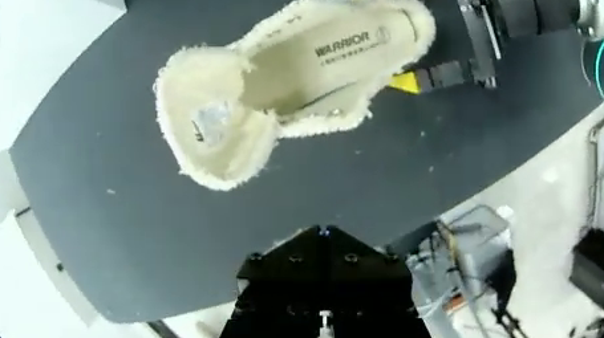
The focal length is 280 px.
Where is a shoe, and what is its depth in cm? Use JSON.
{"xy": [307, 72], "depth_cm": 25.5}
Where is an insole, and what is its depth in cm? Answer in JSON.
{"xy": [351, 49], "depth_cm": 25.4}
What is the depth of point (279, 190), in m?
0.291
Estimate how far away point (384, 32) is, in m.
0.250
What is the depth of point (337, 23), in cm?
24.9
